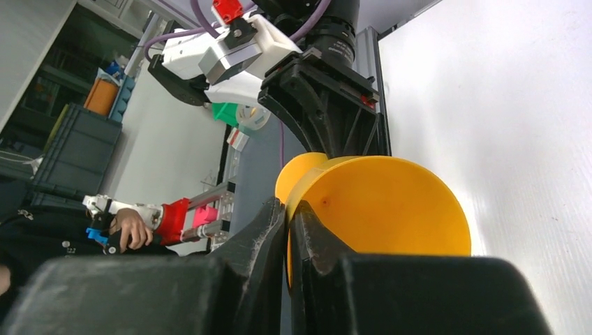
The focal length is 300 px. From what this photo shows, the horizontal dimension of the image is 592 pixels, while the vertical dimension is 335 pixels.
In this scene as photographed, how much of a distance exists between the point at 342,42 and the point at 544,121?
30.8 centimetres

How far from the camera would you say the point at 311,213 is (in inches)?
4.53

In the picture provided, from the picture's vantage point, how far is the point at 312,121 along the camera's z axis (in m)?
0.27

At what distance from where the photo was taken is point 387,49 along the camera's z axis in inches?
25.90

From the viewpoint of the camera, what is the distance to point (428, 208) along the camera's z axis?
158 millimetres

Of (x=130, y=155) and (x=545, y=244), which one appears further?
(x=130, y=155)

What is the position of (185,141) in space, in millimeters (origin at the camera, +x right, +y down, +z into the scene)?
(-922, -211, 2562)

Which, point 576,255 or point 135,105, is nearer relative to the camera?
point 576,255

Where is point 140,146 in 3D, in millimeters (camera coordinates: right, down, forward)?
(-1163, -151, 2279)

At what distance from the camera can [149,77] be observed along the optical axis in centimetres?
253.5

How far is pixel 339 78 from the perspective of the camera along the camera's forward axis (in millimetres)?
265

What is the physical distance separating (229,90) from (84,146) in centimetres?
188.1

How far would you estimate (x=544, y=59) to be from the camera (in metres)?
0.42

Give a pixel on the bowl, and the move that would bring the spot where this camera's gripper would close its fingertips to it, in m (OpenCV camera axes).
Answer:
[391,209], offset (0.058, 0.006, 0.020)

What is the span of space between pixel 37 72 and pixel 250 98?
103.43 inches

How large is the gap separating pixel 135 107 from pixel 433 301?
2691mm

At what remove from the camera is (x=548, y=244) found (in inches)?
13.58

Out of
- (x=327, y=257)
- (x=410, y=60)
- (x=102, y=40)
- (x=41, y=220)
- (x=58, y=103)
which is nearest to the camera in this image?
(x=327, y=257)
